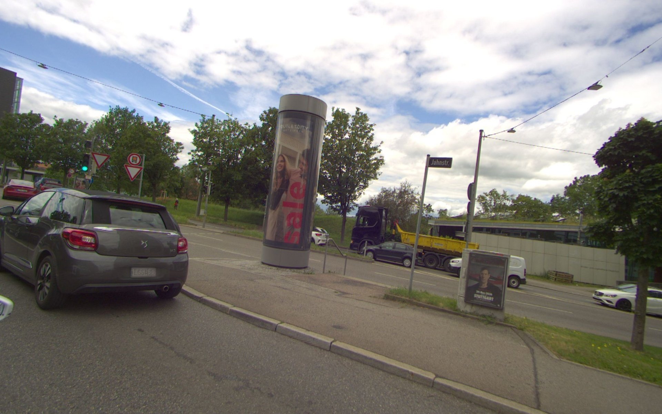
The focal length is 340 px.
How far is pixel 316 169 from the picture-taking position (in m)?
9.93

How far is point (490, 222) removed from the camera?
122ft

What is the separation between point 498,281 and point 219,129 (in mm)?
34102

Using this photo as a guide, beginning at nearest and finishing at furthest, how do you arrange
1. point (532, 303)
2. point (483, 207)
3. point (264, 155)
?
point (532, 303) → point (264, 155) → point (483, 207)

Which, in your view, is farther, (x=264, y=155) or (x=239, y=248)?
(x=264, y=155)

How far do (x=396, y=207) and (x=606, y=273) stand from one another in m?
19.1

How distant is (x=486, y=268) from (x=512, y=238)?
29290 millimetres

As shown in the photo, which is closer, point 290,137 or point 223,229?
point 290,137

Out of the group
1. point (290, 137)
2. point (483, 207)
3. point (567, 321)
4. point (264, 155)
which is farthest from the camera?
point (483, 207)

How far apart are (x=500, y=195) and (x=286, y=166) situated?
214 ft

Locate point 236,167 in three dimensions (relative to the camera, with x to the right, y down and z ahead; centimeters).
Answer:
(-1087, -528, 3836)

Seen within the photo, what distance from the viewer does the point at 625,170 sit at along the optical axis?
965cm

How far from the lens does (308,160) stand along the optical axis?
9.79m

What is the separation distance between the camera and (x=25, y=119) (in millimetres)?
44003

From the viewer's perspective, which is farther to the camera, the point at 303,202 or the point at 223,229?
the point at 223,229

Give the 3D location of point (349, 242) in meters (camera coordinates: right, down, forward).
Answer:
(1.56, 2.35, 31.72)

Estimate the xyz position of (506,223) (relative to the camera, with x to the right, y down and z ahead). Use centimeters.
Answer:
(1849, 75, 3623)

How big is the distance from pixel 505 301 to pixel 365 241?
67.0 feet

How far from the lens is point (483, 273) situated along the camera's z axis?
20.1 feet

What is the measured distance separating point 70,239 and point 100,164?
15.5 m

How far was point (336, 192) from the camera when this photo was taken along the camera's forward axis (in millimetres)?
28423

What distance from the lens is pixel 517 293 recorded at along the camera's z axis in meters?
18.3

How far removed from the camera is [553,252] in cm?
3098
